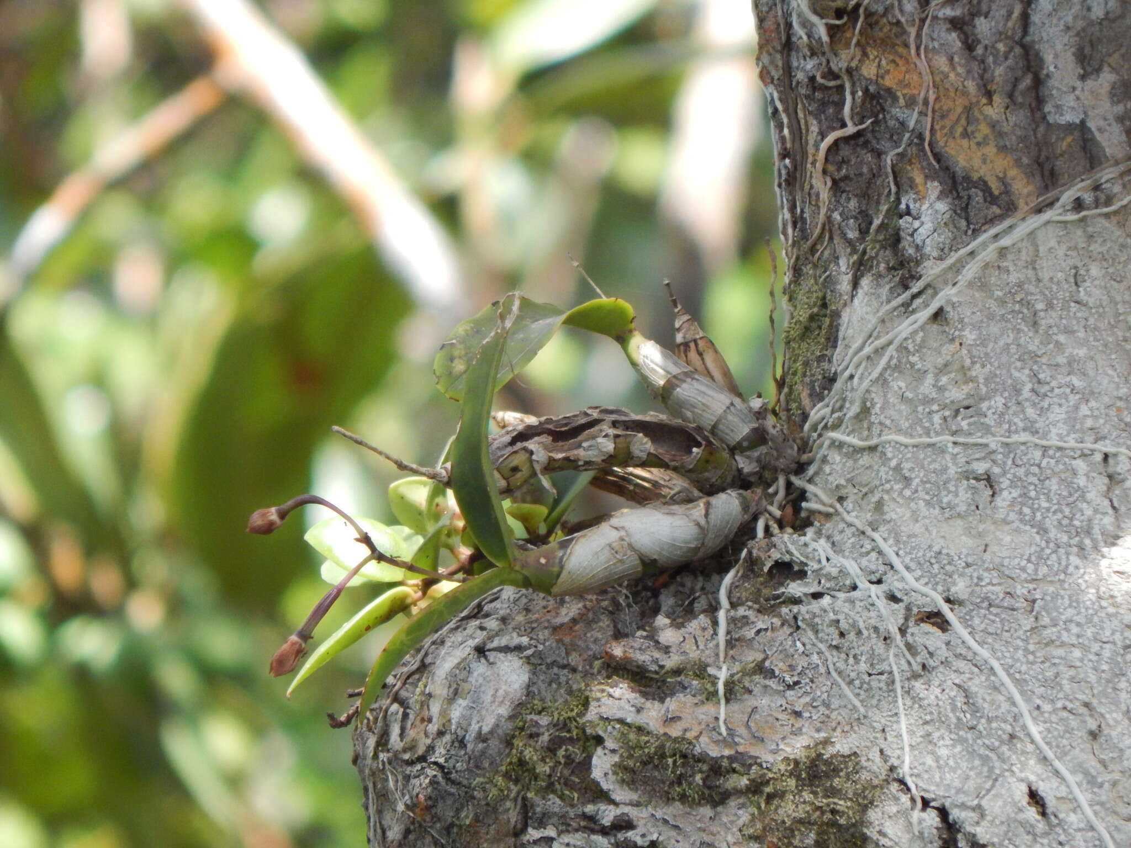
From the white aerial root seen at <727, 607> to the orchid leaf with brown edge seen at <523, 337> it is 3.1in.
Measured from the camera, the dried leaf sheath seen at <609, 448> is 14.2in away.
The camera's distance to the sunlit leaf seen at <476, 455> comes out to 12.8in.
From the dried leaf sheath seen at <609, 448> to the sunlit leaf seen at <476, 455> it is 1.8in.
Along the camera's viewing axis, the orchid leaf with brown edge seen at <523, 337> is 14.2in out.
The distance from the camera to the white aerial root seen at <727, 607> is 13.9in.
